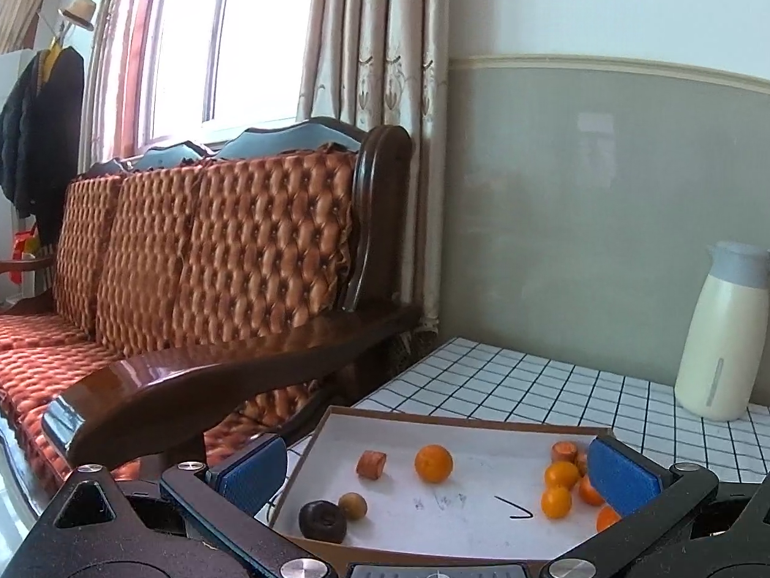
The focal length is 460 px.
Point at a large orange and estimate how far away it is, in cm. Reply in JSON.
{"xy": [433, 461], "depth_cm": 45.1}
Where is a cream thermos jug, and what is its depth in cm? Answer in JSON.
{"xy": [726, 337], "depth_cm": 57.9}
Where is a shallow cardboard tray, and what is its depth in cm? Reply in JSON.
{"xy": [461, 520], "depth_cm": 41.0}
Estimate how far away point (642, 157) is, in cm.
69.8
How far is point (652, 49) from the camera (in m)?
0.64
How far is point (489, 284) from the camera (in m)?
0.89
